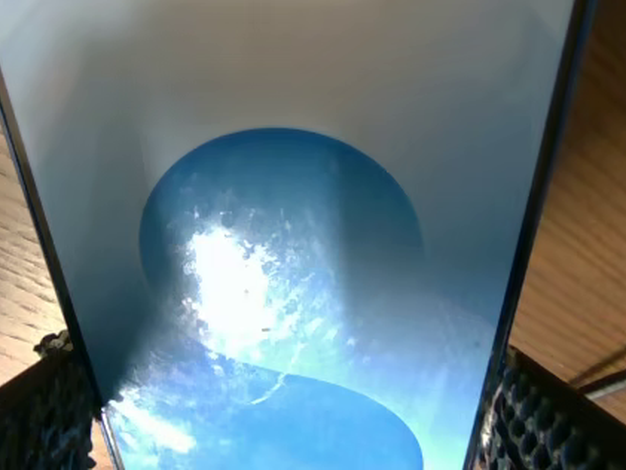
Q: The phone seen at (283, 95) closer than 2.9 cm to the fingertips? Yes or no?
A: no
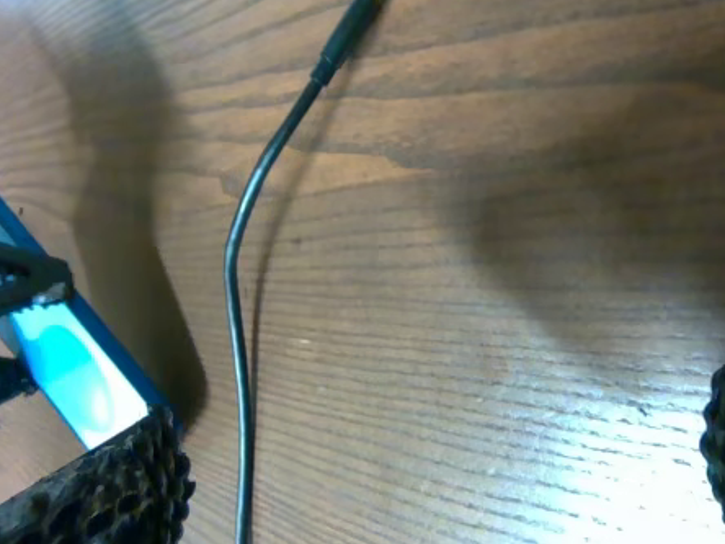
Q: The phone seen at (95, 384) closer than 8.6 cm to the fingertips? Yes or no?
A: no
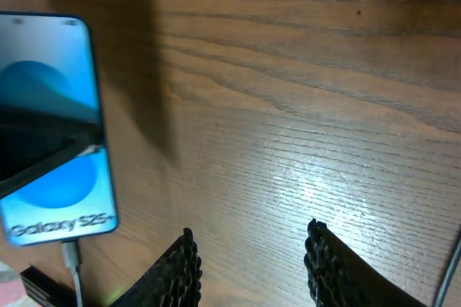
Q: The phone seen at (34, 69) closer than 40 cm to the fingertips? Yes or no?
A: yes
